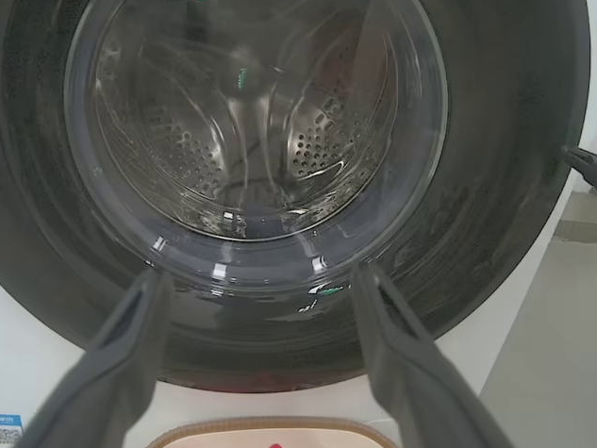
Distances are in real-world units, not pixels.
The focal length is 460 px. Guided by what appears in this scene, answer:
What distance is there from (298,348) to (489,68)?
283mm

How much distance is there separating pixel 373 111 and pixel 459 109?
0.068 meters

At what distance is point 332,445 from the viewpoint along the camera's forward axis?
19.53 inches

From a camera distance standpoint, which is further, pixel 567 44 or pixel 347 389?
pixel 347 389

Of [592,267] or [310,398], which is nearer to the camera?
[310,398]

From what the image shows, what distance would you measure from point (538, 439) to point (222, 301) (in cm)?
64.7

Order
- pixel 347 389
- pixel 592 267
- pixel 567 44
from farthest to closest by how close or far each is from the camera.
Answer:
pixel 592 267
pixel 347 389
pixel 567 44

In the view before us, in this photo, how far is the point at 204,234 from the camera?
1.379 feet

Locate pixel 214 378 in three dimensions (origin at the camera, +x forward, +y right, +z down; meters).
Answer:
(0.419, -0.077, 0.144)

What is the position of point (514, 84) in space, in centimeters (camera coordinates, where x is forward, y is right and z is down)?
(35.1, 16.3, -10.5)

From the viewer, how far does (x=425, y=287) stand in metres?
0.429

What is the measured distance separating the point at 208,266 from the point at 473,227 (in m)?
0.240

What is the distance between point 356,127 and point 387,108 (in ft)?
0.096

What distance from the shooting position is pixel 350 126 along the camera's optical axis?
398 mm

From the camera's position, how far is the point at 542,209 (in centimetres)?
38.8

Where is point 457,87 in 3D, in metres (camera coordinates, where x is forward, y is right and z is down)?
(0.365, 0.125, -0.107)

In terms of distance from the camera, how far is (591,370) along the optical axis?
38.75 inches

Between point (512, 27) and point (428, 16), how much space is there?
59 millimetres

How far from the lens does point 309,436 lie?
491 mm

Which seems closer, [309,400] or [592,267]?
[309,400]

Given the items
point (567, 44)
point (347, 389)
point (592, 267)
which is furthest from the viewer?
point (592, 267)

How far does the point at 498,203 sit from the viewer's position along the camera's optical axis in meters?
0.397

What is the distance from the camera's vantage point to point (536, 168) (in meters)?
0.376
